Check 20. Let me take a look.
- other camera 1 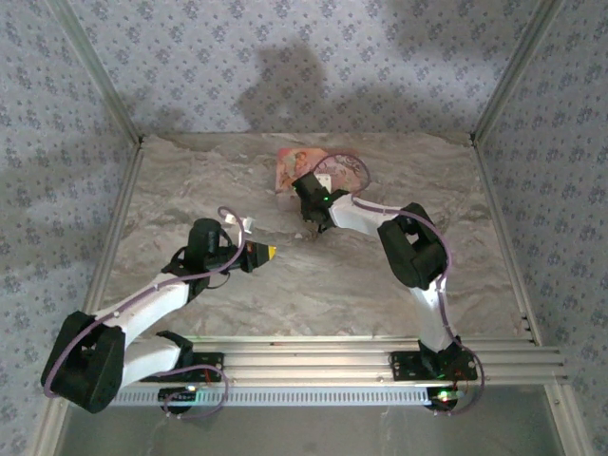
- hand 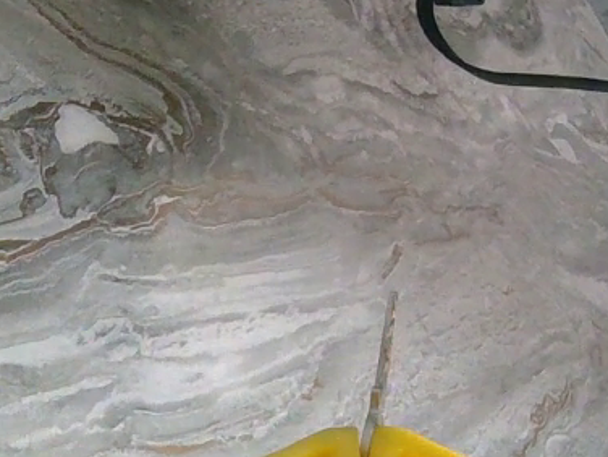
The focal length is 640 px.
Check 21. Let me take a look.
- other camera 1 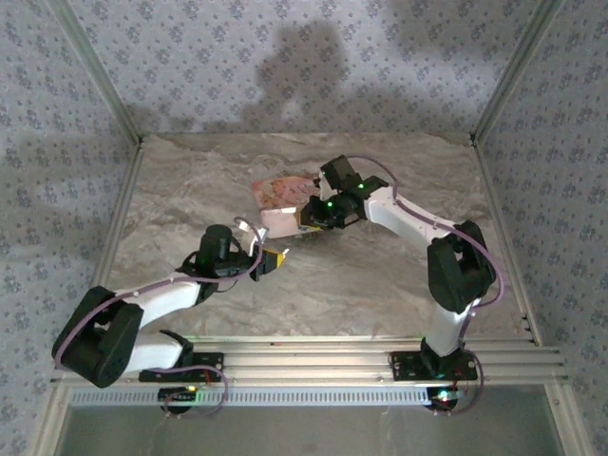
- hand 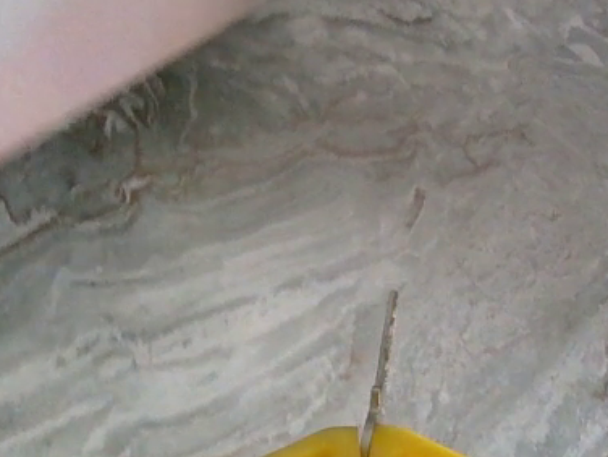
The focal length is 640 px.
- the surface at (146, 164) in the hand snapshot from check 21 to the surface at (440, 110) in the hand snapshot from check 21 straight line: 153 millimeters
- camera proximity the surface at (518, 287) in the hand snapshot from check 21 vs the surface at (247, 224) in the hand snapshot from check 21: the surface at (247, 224) in the hand snapshot from check 21
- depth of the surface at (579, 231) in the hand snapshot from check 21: 315 millimeters
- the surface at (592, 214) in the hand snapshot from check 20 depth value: 454 millimeters
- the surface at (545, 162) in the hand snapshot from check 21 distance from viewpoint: 328 millimeters
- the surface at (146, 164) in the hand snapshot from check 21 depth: 210 millimeters
